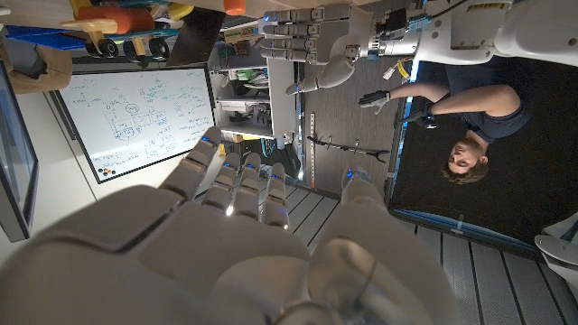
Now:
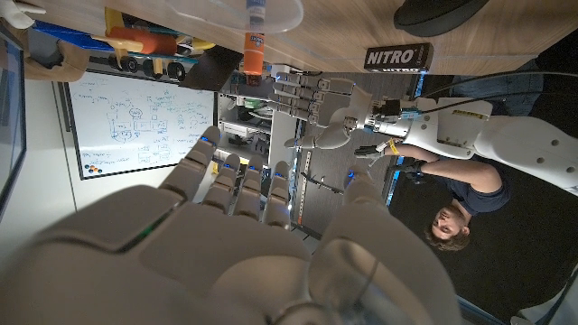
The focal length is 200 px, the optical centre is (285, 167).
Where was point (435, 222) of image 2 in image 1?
[451, 158]
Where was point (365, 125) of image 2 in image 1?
[369, 50]
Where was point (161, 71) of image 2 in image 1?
[144, 53]
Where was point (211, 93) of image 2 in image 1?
[202, 71]
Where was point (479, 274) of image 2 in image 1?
[499, 202]
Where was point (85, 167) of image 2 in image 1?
[99, 171]
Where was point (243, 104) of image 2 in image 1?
[236, 77]
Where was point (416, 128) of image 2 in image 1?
[427, 39]
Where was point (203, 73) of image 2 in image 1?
[187, 46]
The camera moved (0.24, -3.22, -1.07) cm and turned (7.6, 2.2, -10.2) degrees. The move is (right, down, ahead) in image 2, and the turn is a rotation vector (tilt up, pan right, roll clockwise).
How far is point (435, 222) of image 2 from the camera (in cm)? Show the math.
In image 1: (451, 158)
Lens distortion: small
Without the rotation = (451, 158) rotated by (-7.6, -2.2, 10.2) degrees = (437, 213)
Parallax in y = 213 − 222 = -9 px, too small to triangulate
Estimated depth ≈ 129.6 cm
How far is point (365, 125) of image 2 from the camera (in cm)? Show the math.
In image 1: (369, 50)
Lens distortion: small, but non-square pixels can throw off triangulation
Estimated depth ≈ 32.8 cm
